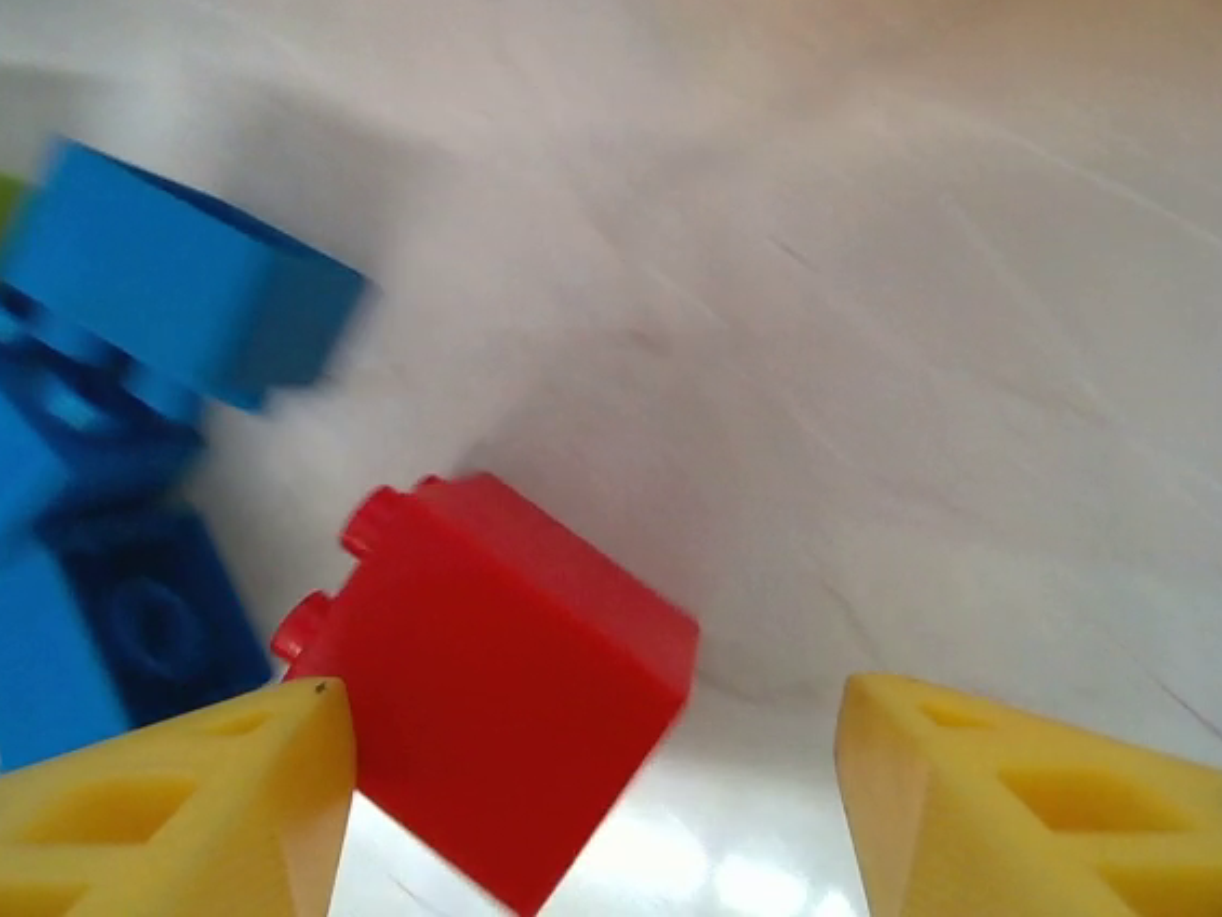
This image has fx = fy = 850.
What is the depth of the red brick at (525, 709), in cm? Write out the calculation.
True span ≈ 3.6 cm
Opposite edges: (347, 581), (626, 782)
Span in pixels = √((626 - 347)² + (782 - 581)²) = 344 px
Distance from the camera = focal length × true span / span in pixels = 850 × 3.6 / 344 = 8.9 cm
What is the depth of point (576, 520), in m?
0.123
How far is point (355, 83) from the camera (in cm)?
12.9
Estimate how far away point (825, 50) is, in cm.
11.6
